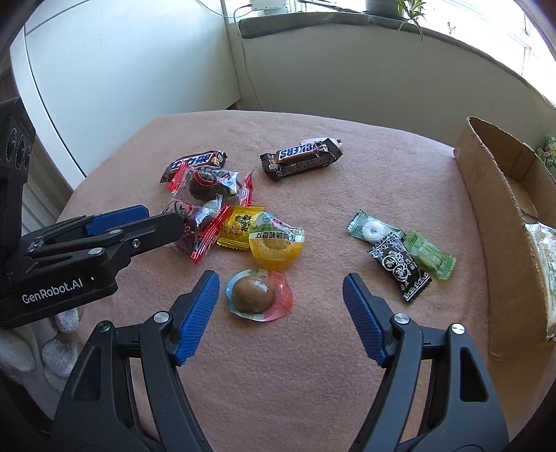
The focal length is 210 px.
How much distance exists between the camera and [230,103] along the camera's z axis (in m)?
0.689

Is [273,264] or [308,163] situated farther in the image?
[308,163]

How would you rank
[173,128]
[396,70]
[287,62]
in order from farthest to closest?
[287,62] → [396,70] → [173,128]

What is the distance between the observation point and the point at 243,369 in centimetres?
10.8

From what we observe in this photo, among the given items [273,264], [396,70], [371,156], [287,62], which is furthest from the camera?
[287,62]

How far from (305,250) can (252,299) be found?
2.24 inches

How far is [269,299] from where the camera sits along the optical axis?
4.97 inches

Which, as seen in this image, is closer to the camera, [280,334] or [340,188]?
[280,334]

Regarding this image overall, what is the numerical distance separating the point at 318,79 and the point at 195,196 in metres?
0.593

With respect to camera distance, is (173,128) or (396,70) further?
(396,70)

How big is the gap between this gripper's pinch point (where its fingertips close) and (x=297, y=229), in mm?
43

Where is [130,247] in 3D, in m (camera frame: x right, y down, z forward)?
(-0.078, 0.014, 0.092)

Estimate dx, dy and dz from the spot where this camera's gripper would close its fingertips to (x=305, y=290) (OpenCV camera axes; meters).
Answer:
(0.017, 0.012, 0.010)

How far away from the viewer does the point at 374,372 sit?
9.5 cm

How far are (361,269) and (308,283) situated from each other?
4.0 centimetres

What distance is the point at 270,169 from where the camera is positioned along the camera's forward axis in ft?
0.684

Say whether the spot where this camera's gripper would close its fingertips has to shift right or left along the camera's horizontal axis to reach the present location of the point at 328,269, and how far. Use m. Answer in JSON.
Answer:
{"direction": "right", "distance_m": 0.034}

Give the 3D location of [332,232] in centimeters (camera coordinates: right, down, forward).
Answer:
(4.2, 1.0, 16.7)

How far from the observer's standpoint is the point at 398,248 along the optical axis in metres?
0.137

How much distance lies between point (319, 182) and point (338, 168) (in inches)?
1.18

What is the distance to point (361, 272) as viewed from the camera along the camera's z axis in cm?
14.1

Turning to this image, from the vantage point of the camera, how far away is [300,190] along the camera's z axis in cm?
19.9

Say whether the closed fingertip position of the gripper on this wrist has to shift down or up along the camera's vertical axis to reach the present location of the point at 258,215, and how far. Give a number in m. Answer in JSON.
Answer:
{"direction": "up", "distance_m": 0.040}

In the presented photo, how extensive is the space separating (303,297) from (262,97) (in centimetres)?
73.7

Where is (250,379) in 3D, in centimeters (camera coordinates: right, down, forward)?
(-1.7, 9.7, 10.3)

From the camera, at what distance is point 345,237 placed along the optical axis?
162 mm

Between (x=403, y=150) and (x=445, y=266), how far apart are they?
0.154 metres
